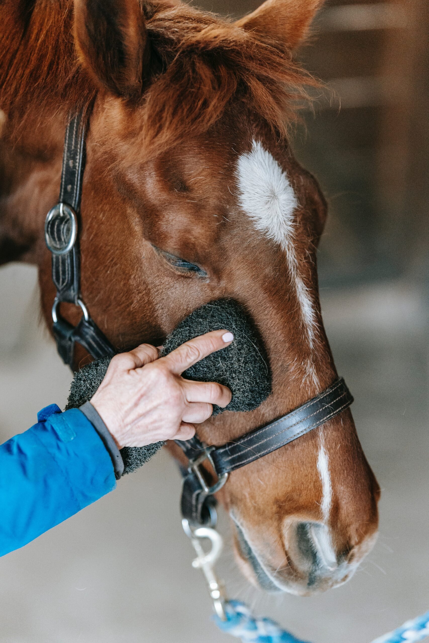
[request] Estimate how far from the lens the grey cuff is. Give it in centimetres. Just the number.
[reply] 53
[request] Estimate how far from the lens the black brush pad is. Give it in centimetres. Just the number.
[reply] 56
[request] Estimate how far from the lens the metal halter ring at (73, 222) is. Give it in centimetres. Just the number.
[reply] 62
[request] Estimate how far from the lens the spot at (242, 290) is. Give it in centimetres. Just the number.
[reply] 56
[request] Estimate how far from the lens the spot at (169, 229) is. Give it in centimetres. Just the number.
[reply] 55
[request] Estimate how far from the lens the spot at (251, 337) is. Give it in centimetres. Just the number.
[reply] 56
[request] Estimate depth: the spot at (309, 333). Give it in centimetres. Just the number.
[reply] 59
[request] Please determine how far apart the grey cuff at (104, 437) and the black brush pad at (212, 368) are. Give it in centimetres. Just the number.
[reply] 13
